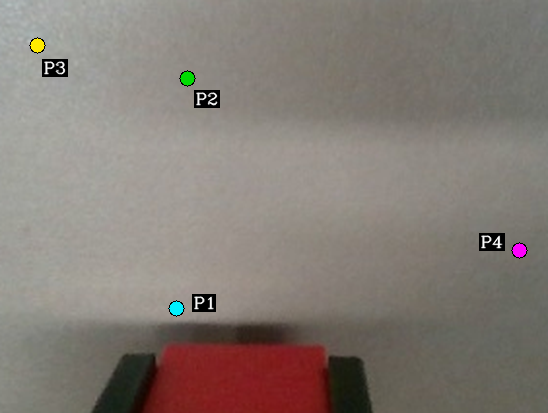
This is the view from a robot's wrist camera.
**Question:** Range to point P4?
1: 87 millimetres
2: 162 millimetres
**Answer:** 2

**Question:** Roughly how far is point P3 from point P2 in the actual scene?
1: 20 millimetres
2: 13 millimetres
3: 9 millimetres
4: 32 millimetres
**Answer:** 4

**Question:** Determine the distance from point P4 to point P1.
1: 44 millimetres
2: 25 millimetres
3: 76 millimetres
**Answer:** 3

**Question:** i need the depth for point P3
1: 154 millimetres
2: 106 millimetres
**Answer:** 1

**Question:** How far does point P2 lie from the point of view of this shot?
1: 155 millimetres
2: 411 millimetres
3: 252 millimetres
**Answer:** 1

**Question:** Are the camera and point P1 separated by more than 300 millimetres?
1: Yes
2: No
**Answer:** 2

